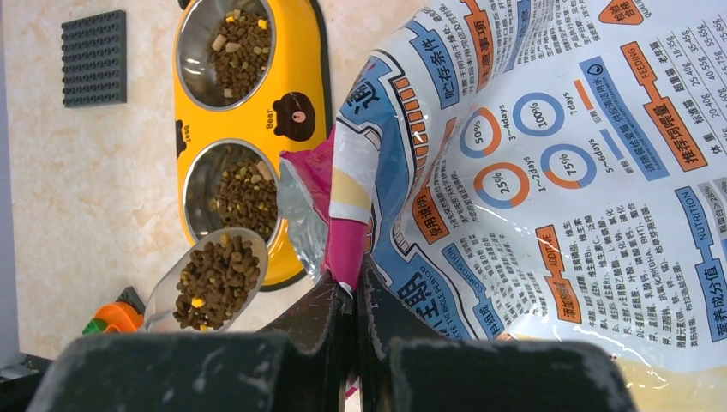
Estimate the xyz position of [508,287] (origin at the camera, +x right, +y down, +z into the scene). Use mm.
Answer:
(82, 44, 210)

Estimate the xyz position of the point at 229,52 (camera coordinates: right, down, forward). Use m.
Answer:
(-0.159, -0.183, 0.434)

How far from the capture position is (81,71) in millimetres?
552

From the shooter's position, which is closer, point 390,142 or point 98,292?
point 390,142

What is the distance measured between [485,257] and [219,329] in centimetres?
18.6

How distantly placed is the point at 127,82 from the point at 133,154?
0.336 ft

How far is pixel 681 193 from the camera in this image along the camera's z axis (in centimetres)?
20.3

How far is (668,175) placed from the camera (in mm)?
206

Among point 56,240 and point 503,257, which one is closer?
point 503,257

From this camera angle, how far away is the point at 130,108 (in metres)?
0.524

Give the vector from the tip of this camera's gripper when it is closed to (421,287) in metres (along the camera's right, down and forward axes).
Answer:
(0.033, 0.019, 0.037)

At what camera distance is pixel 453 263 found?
0.670 ft

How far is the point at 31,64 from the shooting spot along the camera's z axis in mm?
608

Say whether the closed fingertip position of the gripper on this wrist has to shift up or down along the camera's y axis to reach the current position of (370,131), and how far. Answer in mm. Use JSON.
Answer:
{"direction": "up", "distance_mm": 48}

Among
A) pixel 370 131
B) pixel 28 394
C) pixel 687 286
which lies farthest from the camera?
pixel 28 394

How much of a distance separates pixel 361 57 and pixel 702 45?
274 millimetres

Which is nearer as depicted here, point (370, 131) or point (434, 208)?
point (370, 131)

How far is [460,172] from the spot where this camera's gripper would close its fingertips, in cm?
9.7

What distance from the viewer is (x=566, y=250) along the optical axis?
0.209 meters

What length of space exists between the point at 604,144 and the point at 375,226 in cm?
15.8

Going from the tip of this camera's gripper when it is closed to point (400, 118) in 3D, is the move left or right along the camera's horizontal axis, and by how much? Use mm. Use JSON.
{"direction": "right", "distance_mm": 18}

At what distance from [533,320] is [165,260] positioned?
0.478 m

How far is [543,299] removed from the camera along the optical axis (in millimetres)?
208

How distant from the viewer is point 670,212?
202 mm

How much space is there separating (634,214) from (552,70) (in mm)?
95

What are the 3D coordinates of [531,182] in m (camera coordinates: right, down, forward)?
(0.099, -0.015, 0.218)

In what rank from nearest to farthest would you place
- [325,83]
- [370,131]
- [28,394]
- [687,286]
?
[370,131], [687,286], [28,394], [325,83]
